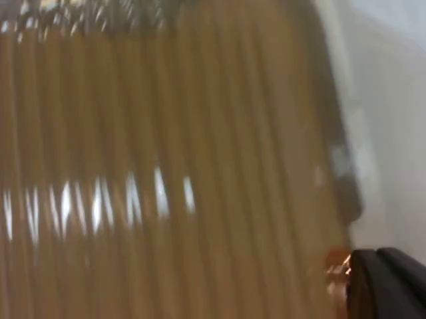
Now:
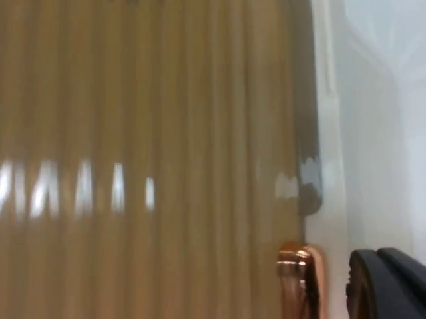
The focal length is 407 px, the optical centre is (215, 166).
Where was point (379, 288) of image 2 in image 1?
on the gripper
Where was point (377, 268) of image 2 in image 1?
on the gripper
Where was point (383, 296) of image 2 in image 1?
on the gripper
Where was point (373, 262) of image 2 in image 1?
on the gripper
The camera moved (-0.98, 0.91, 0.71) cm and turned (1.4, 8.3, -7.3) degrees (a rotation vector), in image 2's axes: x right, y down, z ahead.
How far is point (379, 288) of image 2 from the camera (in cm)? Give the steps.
In image 1: it moves with the camera, so can't triangulate
Depth ≈ 11.6 cm
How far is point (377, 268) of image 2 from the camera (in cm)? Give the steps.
In image 1: it moves with the camera, so can't triangulate
Depth ≈ 12.5 cm
